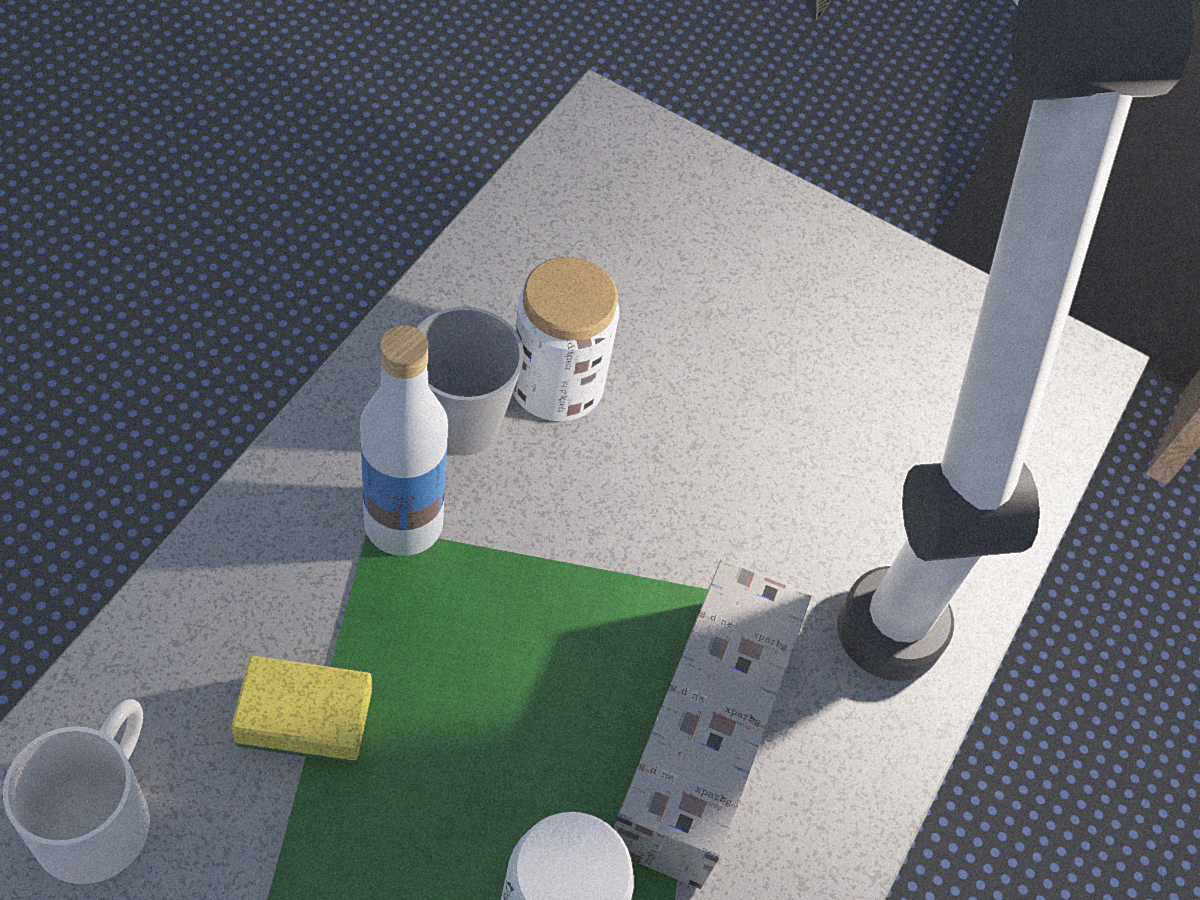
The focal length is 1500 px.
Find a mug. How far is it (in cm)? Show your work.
Location: (80, 798)
Edge pixels: (60, 728), (119, 872)
Span in pixels = √((119 - 60)² + (872 - 728)²) = 156 px
True span ≈ 10.6 cm
Depth = focal length · true span / span in pixels = 1500 · 10.6 / 156 = 101.9 cm
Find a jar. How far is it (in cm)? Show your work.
Location: (565, 337)
Edge pixels: (517, 333), (612, 344)
Span in pixels = √((612 - 517)² + (344 - 333)²) = 96 px
True span ≈ 7.2 cm
Depth = focal length · true span / span in pixels = 1500 · 7.2 / 96 = 112.5 cm
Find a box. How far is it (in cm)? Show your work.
Location: (711, 724)
Edge pixels: (655, 869), (771, 579)
Span in pixels = √((771 - 655)² + (869 - 579)²) = 312 px
True span ≈ 21.7 cm
Depth = focal length · true span / span in pixels = 1500 · 21.7 / 312 = 104.3 cm
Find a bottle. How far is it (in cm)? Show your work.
Location: (403, 449)
Edge pixels: (361, 440), (446, 440)
Span in pixels = 446 - 361 = 85 px
True span ≈ 5.7 cm
Depth = focal length · true span / span in pixels = 1500 · 5.7 / 85 = 100.6 cm
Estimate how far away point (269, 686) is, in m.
1.029
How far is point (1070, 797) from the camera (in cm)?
188.7
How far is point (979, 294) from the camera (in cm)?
133.6
